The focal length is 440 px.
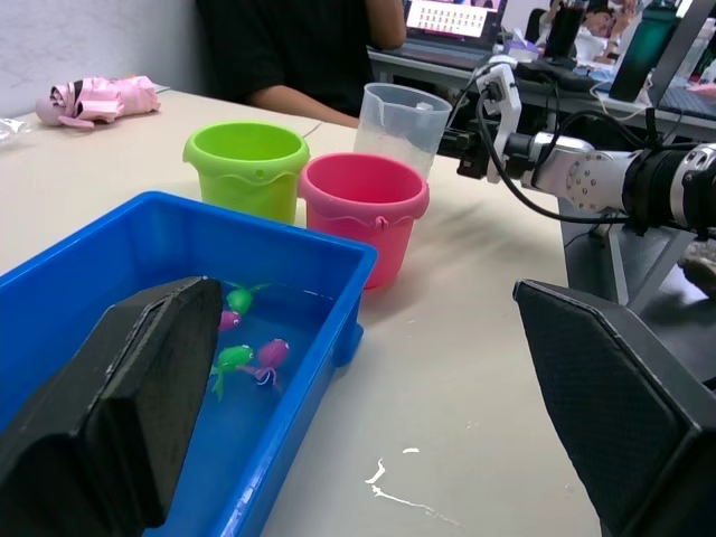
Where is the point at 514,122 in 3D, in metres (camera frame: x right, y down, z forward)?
(0.170, -0.154, 0.465)

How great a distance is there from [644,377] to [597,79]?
1337 millimetres

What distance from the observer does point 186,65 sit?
92.1cm

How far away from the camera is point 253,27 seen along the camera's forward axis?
34.99 inches

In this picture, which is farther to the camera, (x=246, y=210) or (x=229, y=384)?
(x=246, y=210)

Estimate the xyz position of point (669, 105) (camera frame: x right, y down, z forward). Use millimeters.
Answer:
(772, -395, 1057)

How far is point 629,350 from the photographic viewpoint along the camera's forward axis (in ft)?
0.215

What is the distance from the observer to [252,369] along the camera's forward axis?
29.7 cm

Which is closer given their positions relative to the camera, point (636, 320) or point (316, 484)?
point (636, 320)

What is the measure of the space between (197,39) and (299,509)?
3.181ft

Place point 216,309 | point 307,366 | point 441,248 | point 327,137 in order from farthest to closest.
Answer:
point 327,137 > point 441,248 > point 307,366 > point 216,309

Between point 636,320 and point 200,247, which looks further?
point 200,247

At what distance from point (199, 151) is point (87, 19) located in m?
0.575

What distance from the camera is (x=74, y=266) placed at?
28.8 centimetres

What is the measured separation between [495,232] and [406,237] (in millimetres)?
185

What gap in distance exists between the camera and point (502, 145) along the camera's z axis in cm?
46.8

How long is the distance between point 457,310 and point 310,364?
21.8cm

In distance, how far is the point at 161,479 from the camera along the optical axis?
0.220 ft

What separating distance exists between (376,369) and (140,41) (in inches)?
32.21

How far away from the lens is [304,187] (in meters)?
0.351

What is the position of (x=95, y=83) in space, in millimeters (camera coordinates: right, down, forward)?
(-379, -270, 641)

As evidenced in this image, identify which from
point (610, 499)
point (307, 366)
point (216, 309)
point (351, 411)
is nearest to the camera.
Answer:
point (610, 499)

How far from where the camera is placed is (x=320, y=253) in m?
0.319
